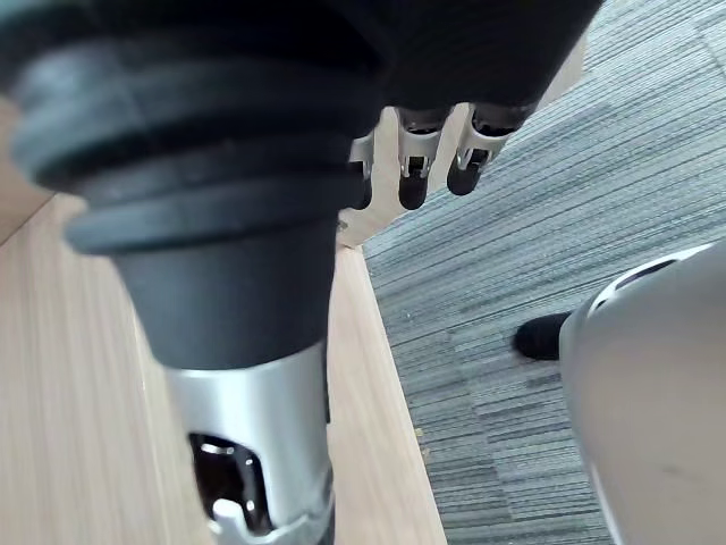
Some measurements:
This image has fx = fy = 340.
What's the distance from my viewpoint to the surface at (414, 310)?
Answer: 0.645 m from the camera.
Please determine how far apart the surface at (573, 86) and the surface at (320, 346) are.
Answer: Around 0.685 m.
how far away is the surface at (327, 317) from the camera in this shot
Answer: About 0.063 m from the camera.
From this vantage point, how far off is the surface at (573, 86)?
Answer: It's roughly 0.544 m from the lens.
What distance separates the surface at (103, 468) from the surface at (44, 225)?
Answer: I'd say 0.190 m.
Can you measure the surface at (582, 166) to the surface at (414, 310)?
Answer: Close to 0.353 m.
How far does the surface at (44, 225) lie from the point of view of this shot?
Answer: 0.267 m.
If you measured from the camera, would the surface at (320, 346) or the surface at (582, 166) be closer?
Answer: It's the surface at (320, 346).
